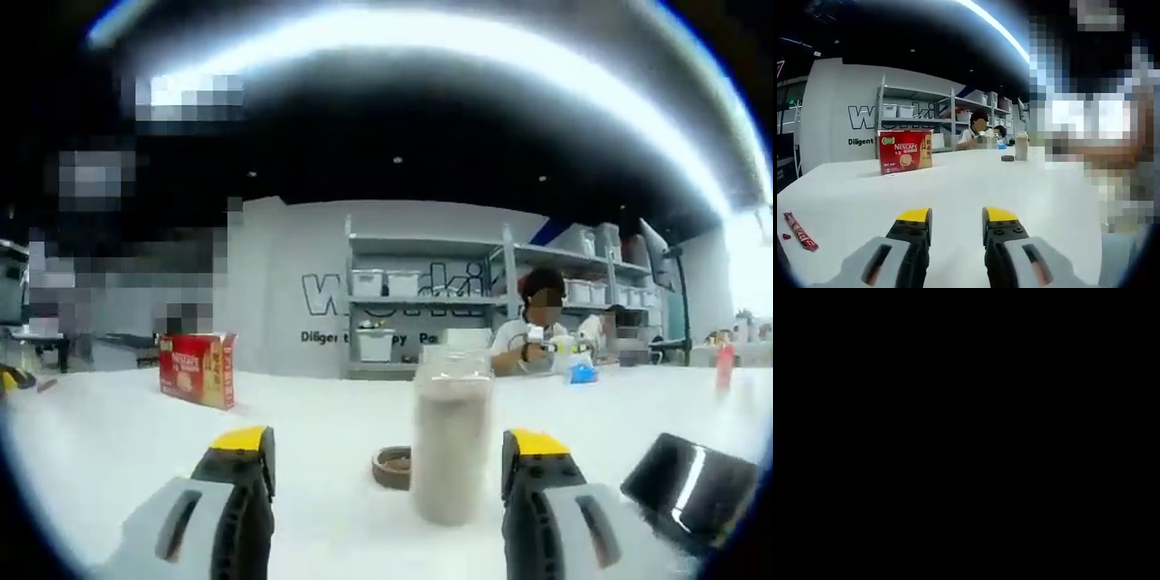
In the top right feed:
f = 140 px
> Which object, the spot at column 987, row 37 or the spot at column 889, row 72, has more distance to the camera?
the spot at column 889, row 72
> Which object, the spot at column 902, row 89 or the spot at column 908, row 97, has more distance to the camera?
the spot at column 908, row 97
> Which object, the spot at column 912, row 171 or the spot at column 970, row 109, has more distance to the camera?
the spot at column 970, row 109
> How far is the spot at column 984, row 90 from me, looking through this camera, in meters?
4.47 m
> Quick check: how far is the spot at column 970, row 109 from the spot at column 912, row 171, in meters?
3.64 m
